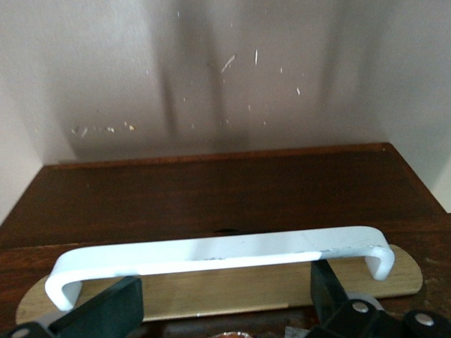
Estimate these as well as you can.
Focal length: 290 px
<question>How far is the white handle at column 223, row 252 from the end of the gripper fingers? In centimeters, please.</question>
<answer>Approx. 3.3 cm.</answer>
